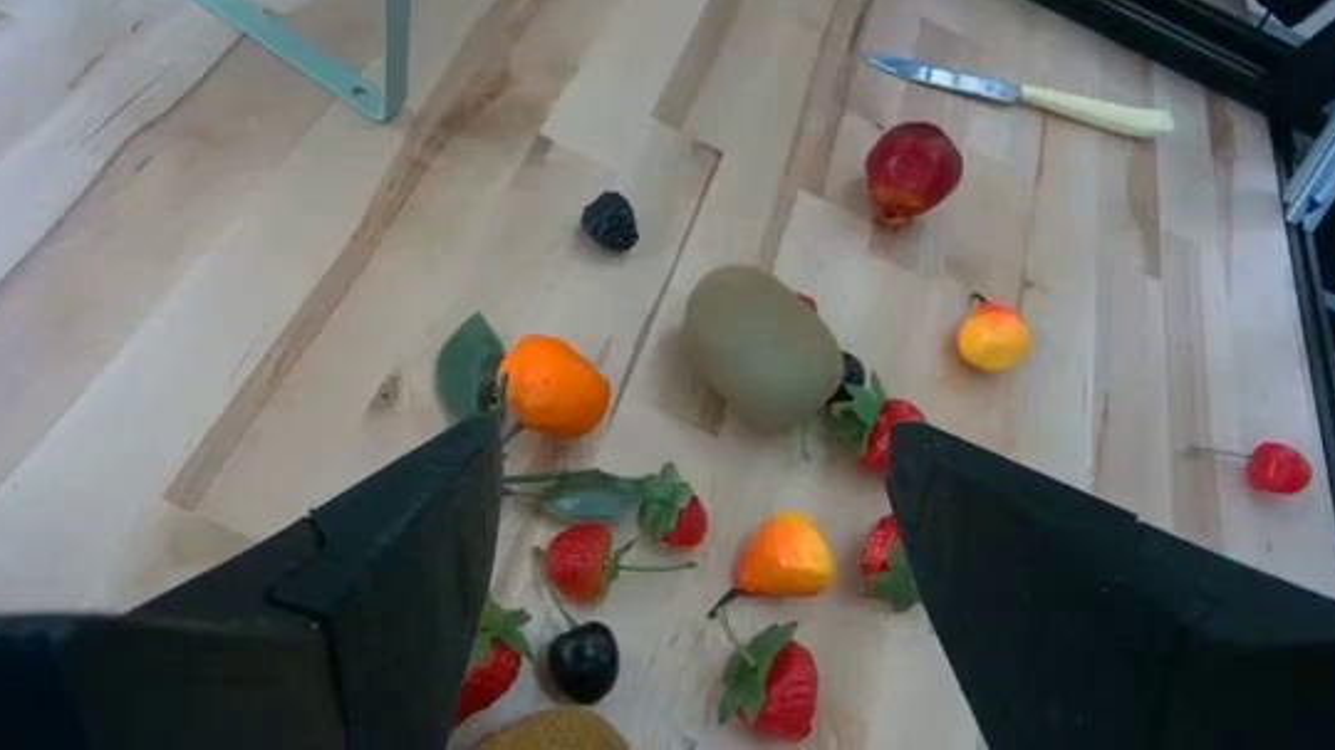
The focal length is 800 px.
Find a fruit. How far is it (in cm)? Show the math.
Position in the image: (912, 157)
Edges: (871, 196), (950, 140)
Span in pixels = √((950 - 871)² + (196 - 140)²) = 97 px
True span ≈ 4.8 cm
Distance from the camera = focal length × true span / span in pixels = 800 × 4.8 / 97 = 39.6 cm
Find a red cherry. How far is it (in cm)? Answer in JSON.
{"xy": [1276, 466], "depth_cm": 39.1}
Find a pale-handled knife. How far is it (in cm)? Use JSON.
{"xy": [1128, 120], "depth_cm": 51.4}
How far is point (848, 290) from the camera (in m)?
0.394
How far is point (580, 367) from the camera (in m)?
0.294
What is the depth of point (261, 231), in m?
0.326
